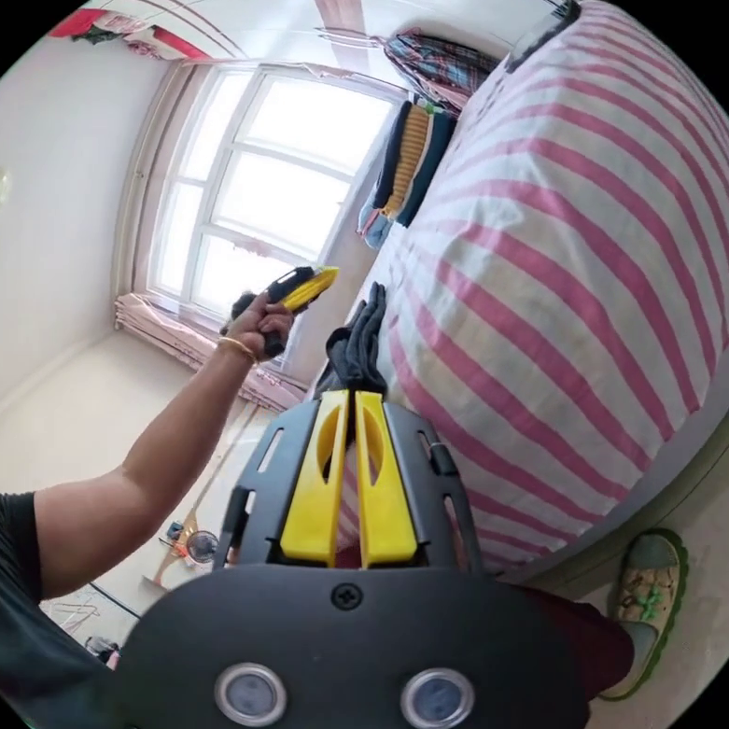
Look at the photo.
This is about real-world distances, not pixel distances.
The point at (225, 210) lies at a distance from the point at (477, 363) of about 422 centimetres.
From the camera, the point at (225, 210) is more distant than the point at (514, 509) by 287 centimetres.
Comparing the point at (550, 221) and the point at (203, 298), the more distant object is the point at (203, 298).
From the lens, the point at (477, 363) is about 24 centimetres away.
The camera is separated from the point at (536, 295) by 19 centimetres.
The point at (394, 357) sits 33 centimetres from the camera.
